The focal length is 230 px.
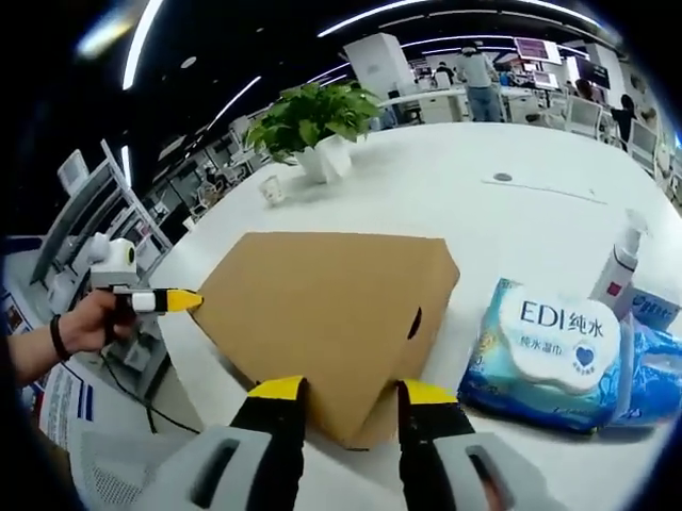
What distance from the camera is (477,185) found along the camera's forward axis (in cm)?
35.0

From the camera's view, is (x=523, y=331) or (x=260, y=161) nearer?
(x=523, y=331)

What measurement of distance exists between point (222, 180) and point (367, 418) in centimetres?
586.6

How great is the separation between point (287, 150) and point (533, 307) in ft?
2.028

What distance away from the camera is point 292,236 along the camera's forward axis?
0.219m

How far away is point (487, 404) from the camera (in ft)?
0.416

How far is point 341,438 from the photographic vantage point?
0.292 feet

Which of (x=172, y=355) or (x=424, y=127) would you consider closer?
(x=172, y=355)

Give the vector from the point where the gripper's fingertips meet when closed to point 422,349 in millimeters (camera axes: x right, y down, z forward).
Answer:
(33, -8, 3)

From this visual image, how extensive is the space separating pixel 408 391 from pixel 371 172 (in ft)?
1.852

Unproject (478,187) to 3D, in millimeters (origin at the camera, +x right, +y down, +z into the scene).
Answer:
(235, -160, 344)

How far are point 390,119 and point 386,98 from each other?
4.018 ft

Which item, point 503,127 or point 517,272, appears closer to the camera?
point 517,272

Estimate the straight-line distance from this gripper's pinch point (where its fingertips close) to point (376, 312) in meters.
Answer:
0.034

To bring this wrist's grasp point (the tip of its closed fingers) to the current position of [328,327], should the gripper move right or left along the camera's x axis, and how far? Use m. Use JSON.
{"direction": "left", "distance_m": 0.025}

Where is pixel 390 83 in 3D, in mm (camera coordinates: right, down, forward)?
(848, -4137, 3485)

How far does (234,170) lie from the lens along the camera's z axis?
4428 mm

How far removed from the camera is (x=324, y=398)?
10.6cm

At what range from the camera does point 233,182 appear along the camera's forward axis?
4.508m

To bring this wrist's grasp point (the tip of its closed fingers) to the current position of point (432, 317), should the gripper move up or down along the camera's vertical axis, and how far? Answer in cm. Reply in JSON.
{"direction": "up", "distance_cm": 2.8}

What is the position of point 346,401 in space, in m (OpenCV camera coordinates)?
(-0.002, 0.064, 0.101)

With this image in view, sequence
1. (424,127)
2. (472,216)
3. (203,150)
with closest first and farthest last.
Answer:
1. (472,216)
2. (424,127)
3. (203,150)

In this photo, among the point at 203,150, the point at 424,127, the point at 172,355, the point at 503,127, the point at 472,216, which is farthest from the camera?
the point at 203,150

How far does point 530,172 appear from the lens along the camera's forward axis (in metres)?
0.322

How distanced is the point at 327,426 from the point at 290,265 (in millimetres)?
132

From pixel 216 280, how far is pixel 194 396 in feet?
0.663

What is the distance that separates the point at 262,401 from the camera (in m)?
0.082
